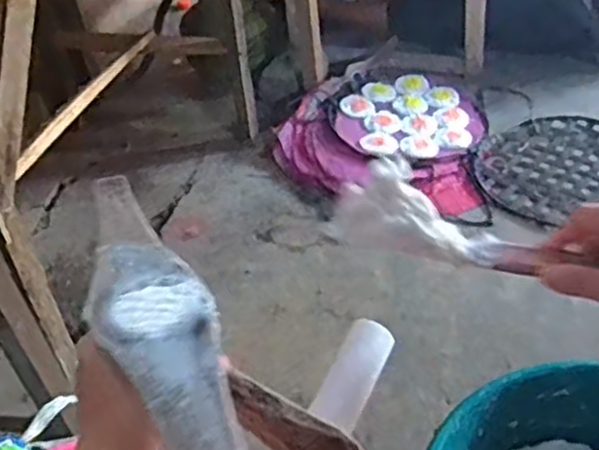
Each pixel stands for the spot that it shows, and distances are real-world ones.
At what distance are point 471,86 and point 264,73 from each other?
525mm

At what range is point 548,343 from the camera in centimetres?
113.0

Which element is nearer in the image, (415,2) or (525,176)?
(525,176)

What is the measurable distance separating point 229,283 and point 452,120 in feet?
2.154

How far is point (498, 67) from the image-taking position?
5.711 feet

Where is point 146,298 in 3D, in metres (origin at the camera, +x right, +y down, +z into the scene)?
(-0.082, 0.040, 0.375)

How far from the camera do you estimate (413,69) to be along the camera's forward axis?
1.814 metres

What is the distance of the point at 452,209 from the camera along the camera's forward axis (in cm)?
142.4

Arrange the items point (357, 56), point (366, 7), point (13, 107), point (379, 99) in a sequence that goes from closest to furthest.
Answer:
point (13, 107), point (379, 99), point (357, 56), point (366, 7)

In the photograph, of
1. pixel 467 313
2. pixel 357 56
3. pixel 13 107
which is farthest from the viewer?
pixel 357 56

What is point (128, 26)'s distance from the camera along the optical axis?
2042 millimetres

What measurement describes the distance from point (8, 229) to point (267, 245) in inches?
24.14

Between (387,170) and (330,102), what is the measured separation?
4.065ft

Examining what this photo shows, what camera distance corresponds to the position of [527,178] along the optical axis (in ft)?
4.833

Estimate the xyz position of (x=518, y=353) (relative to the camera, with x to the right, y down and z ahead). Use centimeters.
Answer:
(35.9, 21.0, 112.9)

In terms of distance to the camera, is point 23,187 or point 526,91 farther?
point 526,91

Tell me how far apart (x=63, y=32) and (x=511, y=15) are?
1.107m

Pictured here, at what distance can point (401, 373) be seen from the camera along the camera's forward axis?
1.089 meters

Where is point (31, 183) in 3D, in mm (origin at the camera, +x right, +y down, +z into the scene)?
(-611, -95, 1601)

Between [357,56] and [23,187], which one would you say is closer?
[23,187]

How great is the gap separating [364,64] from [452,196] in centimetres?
55.1

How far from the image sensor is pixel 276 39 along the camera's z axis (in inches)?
76.25

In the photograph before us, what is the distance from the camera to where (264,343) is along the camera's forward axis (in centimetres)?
121.1
